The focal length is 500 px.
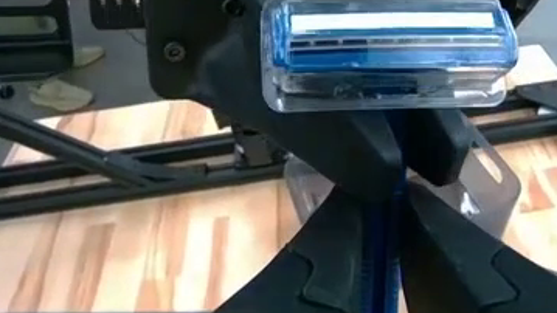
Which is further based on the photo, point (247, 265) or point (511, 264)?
point (247, 265)

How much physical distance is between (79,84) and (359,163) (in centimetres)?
246.8

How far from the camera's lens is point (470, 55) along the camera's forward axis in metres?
0.082

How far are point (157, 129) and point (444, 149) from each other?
0.650 m

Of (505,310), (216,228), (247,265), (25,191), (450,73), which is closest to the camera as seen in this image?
(505,310)

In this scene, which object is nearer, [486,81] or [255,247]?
[486,81]

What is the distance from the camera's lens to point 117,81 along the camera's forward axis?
7.670 ft

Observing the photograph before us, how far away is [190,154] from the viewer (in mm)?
640

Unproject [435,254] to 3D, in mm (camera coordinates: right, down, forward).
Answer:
(24, 15, 74)

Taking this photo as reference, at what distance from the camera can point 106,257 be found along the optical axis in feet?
1.875

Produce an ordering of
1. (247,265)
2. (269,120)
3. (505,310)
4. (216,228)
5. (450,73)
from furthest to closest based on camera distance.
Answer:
(216,228) → (247,265) → (269,120) → (450,73) → (505,310)

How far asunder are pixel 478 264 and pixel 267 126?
6.0 centimetres

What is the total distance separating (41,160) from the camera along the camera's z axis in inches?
27.43

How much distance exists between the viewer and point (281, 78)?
8.5cm

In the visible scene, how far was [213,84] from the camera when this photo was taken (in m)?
0.131

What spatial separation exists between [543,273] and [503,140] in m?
0.554

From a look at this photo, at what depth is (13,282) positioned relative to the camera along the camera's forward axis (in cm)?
57.3

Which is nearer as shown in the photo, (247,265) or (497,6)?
(497,6)

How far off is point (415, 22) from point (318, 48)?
0.017 m

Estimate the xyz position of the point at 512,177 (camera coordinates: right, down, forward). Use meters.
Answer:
(0.211, 0.019, 0.434)

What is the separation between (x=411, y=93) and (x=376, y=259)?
33 mm

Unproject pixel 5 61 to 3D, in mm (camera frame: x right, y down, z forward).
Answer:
(-73, -26, 144)

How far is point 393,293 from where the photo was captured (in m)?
0.102
